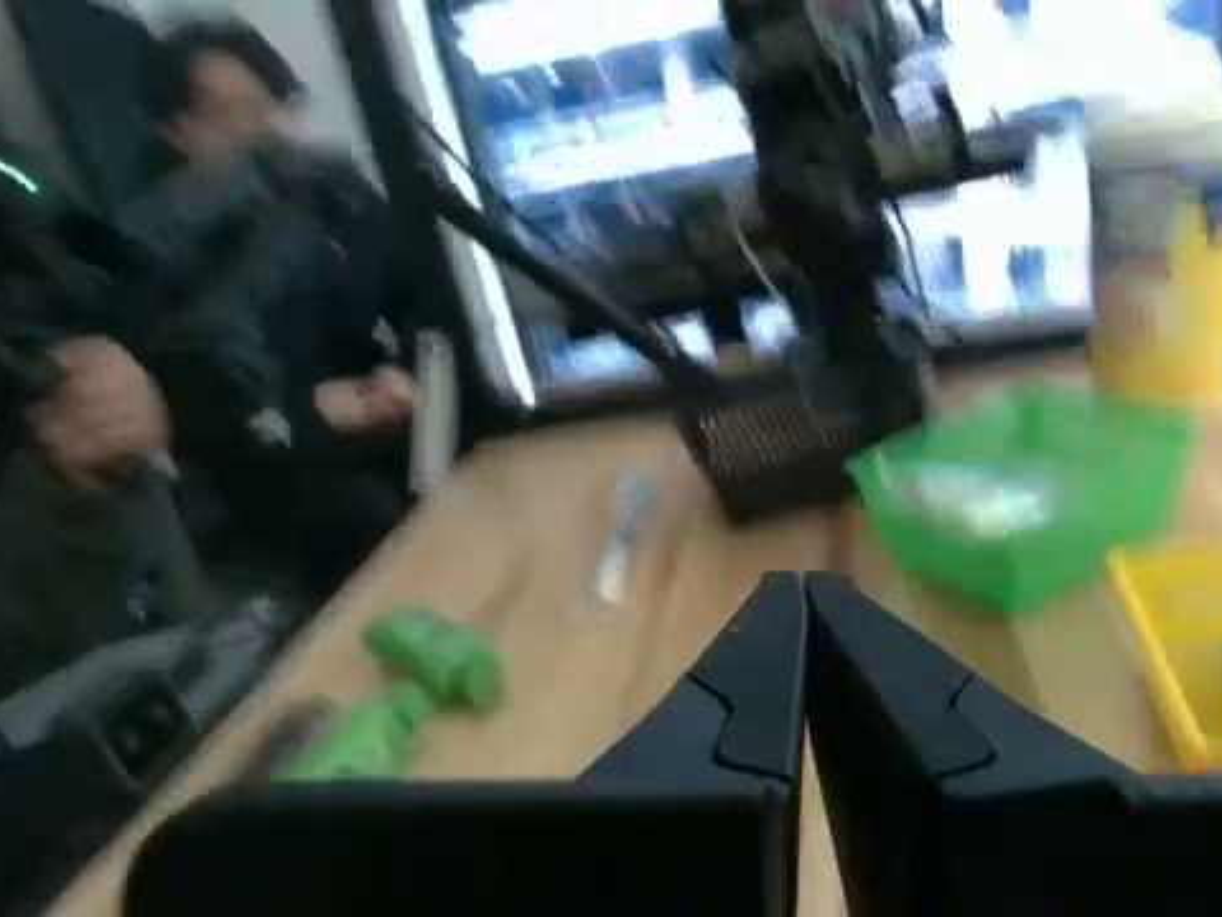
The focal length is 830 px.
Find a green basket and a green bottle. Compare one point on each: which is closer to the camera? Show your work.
Green basket: at (1014, 434), depth ≈ 50.3 cm
Green bottle: at (426, 648), depth ≈ 41.5 cm
Depths: 41.5 < 50.3
Answer: green bottle
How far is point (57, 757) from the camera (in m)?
0.36
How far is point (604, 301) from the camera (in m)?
0.74
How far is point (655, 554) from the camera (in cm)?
51.7
